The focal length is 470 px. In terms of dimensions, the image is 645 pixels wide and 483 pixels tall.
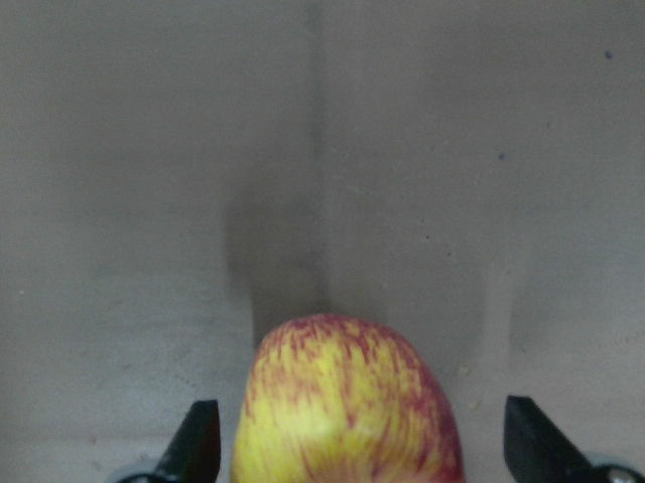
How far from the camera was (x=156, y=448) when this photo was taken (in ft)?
0.564

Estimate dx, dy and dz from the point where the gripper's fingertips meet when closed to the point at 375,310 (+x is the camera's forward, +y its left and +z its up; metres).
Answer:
(0.005, -0.006, 0.034)

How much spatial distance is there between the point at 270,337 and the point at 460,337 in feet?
0.236

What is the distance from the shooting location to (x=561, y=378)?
0.171 m

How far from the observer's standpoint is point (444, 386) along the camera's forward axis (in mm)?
171

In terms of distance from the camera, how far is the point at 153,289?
163 millimetres

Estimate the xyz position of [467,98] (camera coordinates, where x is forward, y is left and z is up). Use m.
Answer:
(0.155, -0.047, 0.048)

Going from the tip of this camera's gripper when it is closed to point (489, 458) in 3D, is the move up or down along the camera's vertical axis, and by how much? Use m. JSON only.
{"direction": "down", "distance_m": 0.023}

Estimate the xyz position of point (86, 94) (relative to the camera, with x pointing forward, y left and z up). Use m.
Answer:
(0.153, 0.078, 0.049)

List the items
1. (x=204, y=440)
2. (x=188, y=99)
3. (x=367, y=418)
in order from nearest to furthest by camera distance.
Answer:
(x=367, y=418) < (x=204, y=440) < (x=188, y=99)

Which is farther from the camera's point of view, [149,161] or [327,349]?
[149,161]

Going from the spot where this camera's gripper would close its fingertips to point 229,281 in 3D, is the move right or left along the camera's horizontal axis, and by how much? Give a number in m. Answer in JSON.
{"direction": "left", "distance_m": 0.045}

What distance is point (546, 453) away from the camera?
0.117 m

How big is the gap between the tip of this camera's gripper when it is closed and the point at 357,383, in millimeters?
56

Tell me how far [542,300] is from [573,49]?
85 millimetres

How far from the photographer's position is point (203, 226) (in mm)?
160

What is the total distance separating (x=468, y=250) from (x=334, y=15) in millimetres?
90

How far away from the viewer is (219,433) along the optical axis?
0.478 feet

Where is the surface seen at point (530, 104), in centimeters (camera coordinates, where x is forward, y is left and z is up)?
(15.6, -6.9, 4.6)

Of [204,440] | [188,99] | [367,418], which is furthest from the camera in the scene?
[188,99]

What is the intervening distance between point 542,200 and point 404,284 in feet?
0.182

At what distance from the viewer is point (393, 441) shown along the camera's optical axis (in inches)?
4.14

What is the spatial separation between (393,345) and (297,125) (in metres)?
0.078

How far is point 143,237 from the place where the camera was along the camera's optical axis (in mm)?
160

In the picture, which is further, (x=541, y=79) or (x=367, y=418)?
(x=541, y=79)

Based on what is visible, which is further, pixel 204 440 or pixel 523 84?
pixel 523 84

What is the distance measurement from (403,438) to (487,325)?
2.93 inches
